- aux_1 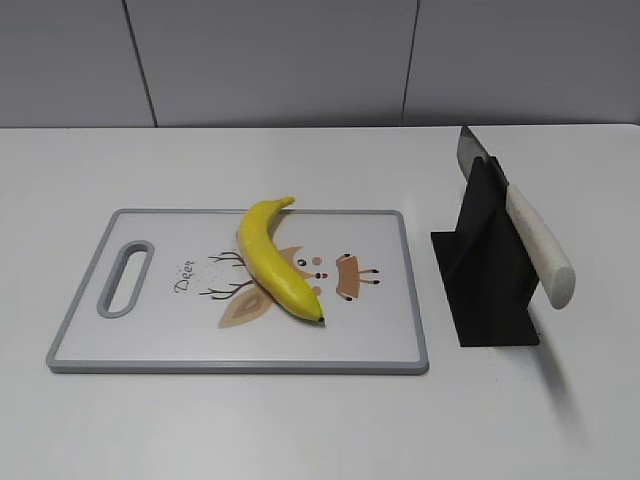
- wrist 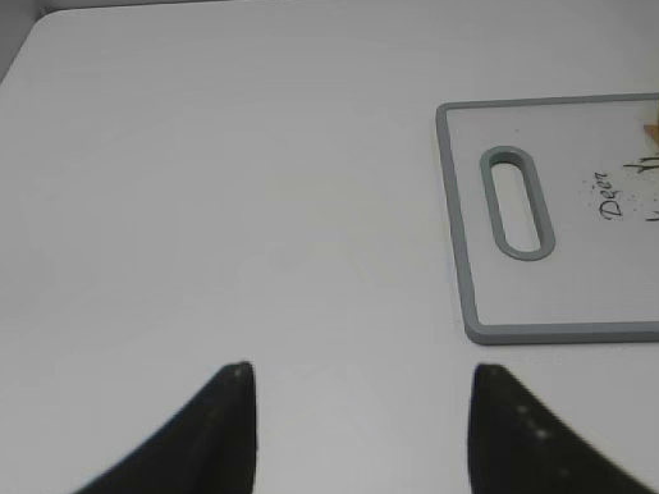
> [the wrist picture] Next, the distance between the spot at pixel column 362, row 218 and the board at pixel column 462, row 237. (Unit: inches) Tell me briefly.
Straight line: 2.9 inches.
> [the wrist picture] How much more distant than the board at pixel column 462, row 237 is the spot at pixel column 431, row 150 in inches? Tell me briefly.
2.6 inches, approximately.
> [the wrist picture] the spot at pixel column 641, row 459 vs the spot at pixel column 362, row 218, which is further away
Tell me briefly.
the spot at pixel column 362, row 218
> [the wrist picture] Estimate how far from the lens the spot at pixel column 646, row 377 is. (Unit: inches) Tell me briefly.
Maybe 14.1 inches.
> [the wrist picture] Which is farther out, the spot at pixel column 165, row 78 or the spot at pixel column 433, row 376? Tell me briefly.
Probably the spot at pixel column 165, row 78.
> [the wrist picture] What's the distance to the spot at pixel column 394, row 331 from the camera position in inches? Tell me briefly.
Maybe 15.5 inches.
